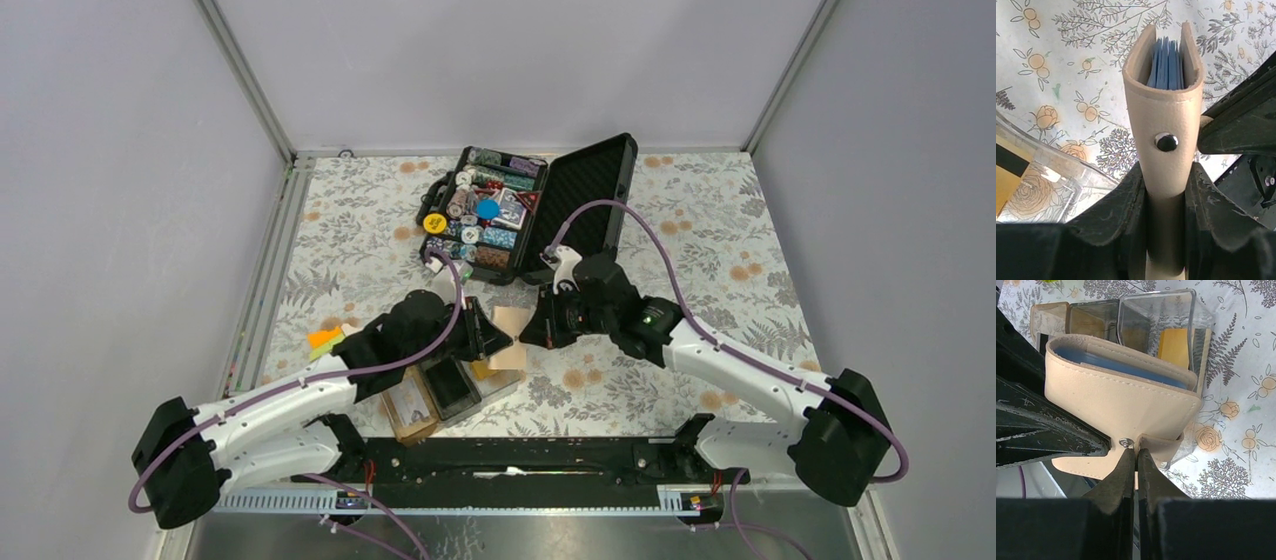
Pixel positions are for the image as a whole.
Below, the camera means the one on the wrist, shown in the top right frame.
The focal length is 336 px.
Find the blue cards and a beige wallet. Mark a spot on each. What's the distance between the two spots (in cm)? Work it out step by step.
Blue cards: pixel (1166, 65), depth ≈ 11.1 cm
Beige wallet: pixel (1163, 112), depth ≈ 9.0 cm
Offset in the image plane ≈ 1.6 cm
Depth offset = 11.1 - 9.0 = 2.1 cm
Distance = √(offset in the image plane² + depth offset²) = √(1.6² + 2.1²) = 2.6 cm
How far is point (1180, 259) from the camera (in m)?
0.122
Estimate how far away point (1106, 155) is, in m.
0.297
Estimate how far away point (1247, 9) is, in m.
0.451
